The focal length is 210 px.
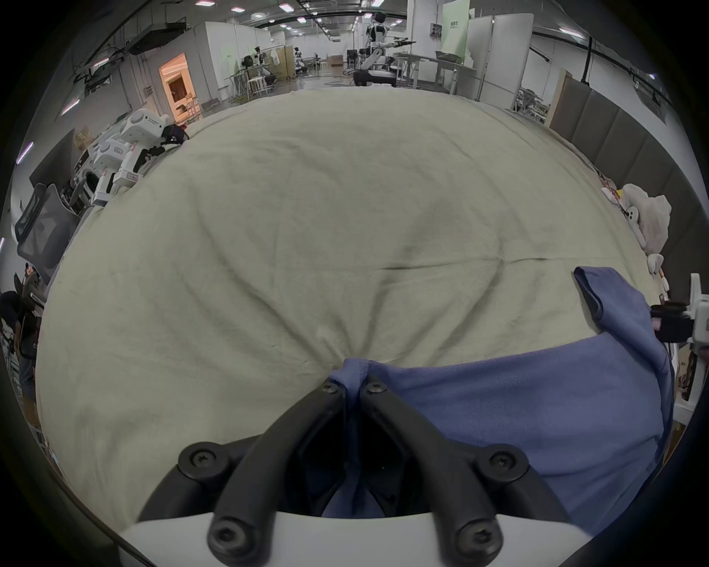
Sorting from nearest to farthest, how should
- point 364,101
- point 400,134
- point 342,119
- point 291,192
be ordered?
1. point 291,192
2. point 400,134
3. point 342,119
4. point 364,101

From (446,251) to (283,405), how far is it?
130mm

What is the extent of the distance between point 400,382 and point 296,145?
0.883 feet

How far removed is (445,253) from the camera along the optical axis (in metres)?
0.128

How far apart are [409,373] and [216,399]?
0.102m

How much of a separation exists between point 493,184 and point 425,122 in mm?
197

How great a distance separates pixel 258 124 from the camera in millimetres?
295

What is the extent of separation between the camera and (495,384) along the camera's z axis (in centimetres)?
9.0

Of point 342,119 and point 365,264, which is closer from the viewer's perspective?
point 365,264

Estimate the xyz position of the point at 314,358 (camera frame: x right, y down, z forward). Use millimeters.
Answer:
(-20, 36, 97)

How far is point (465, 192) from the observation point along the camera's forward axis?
0.164 meters

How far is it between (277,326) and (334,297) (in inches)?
1.37

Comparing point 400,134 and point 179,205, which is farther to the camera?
point 400,134

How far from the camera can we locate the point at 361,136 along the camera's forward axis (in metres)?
0.227

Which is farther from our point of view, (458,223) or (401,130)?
(401,130)

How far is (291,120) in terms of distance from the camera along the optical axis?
0.944 feet

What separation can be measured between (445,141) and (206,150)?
0.392m

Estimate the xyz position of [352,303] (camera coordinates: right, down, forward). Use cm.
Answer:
(-0.1, 1.0, 11.2)

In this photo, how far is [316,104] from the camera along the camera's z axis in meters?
0.347

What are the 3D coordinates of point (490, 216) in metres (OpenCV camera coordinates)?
(0.116, -0.057, 0.149)

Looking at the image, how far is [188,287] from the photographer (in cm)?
11.8

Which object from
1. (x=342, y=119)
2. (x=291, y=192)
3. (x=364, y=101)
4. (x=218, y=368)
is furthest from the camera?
(x=364, y=101)

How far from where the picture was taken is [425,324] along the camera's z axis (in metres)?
0.105
